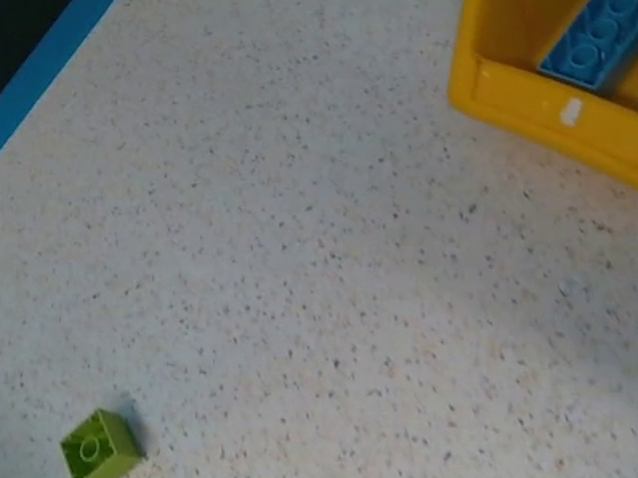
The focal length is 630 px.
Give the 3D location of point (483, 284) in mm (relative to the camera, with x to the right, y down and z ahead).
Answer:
(79, 22, 304)

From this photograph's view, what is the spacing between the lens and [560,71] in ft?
1.028

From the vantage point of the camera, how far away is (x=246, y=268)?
36.9 cm

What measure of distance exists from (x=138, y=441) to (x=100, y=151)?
0.230 meters

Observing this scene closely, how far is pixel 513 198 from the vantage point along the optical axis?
1.043ft

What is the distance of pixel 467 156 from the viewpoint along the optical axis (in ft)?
1.115

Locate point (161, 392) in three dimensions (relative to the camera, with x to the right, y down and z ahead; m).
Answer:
(-0.091, 0.088, 0.355)

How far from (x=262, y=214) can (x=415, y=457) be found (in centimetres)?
17.2

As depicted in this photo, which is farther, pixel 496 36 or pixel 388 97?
pixel 388 97

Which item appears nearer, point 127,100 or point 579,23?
point 579,23

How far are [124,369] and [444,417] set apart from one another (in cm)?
19.8

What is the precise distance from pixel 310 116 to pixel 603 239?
191mm

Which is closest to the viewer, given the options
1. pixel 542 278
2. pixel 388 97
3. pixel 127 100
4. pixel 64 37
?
pixel 542 278

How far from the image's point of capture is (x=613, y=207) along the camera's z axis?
29.4cm

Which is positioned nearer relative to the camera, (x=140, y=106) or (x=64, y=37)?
(x=140, y=106)

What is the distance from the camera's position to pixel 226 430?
1.069ft

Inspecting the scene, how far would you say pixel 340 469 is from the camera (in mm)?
291

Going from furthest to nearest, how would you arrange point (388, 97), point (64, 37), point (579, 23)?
1. point (64, 37)
2. point (388, 97)
3. point (579, 23)

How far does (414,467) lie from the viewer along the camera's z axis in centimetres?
27.8

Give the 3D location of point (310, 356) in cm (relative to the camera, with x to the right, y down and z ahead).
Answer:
(-0.5, 6.2, 32.5)

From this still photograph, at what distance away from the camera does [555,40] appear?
33.5 cm

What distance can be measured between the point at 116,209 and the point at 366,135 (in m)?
0.185

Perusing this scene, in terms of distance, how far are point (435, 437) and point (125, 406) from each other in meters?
0.185
